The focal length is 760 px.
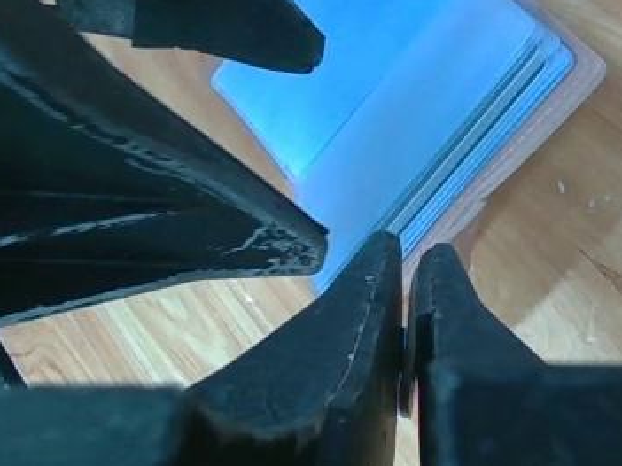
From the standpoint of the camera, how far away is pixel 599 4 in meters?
0.21

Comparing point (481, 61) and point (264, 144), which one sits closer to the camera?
point (481, 61)

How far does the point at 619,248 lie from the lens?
20.6 centimetres

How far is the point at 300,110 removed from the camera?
26.3 cm

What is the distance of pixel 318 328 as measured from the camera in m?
0.10

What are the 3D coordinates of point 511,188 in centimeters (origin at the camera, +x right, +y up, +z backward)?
(6.1, 1.3, -22.6)

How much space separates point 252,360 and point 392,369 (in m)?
0.02

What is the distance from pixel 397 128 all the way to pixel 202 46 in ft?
0.21

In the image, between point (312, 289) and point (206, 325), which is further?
point (206, 325)

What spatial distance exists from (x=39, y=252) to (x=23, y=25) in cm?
6.1

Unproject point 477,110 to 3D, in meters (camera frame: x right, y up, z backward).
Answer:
(0.043, 0.031, -0.190)

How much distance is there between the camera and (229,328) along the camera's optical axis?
0.29 meters

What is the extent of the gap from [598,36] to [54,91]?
0.510 feet

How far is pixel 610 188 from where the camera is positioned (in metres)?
0.21

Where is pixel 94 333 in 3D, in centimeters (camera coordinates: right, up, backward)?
(-8.4, -4.0, -33.0)

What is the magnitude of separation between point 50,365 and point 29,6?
0.801ft

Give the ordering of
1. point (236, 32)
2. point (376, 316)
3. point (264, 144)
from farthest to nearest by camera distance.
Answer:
point (264, 144) → point (236, 32) → point (376, 316)

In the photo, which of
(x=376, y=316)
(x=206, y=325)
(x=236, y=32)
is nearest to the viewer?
(x=376, y=316)

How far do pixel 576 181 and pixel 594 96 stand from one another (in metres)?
0.03

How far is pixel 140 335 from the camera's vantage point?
0.32m

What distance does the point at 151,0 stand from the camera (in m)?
0.22

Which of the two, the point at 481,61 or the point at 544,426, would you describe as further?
the point at 481,61

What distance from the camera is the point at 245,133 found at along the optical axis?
0.955ft
